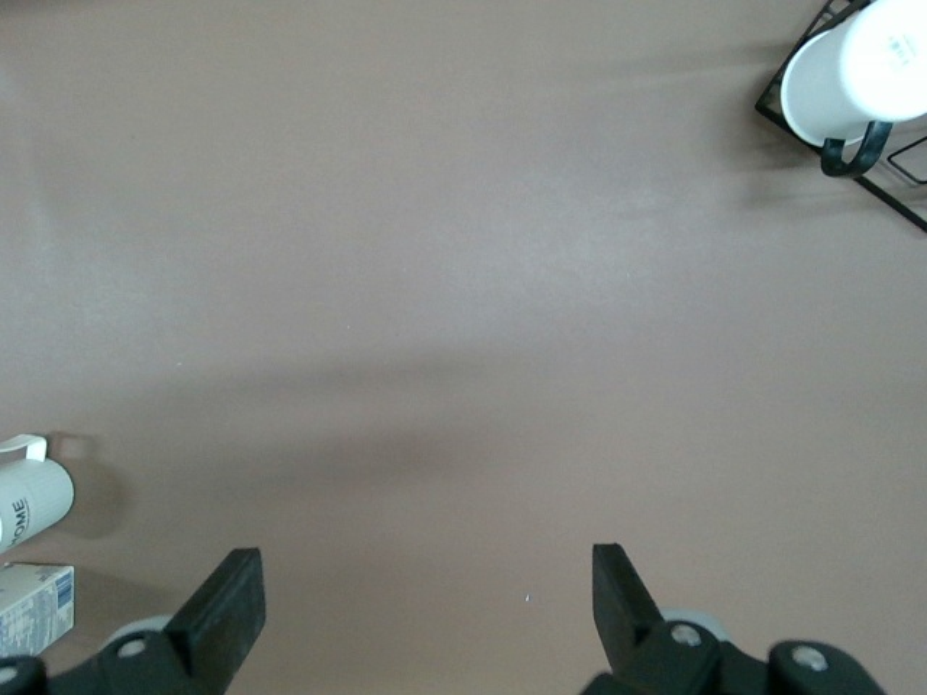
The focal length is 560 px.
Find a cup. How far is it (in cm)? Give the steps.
Location: (36, 488)
Edge pixels: (36, 436), (36, 533)
Size in pixels = 533 - 436 = 97 px
Physical size: about 9.8 cm
Depth = focal length * physical size / size in pixels = 560 * 9.8 / 97 = 56.6 cm
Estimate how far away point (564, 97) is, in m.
0.544
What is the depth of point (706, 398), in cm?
56.9
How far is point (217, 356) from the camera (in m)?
0.578
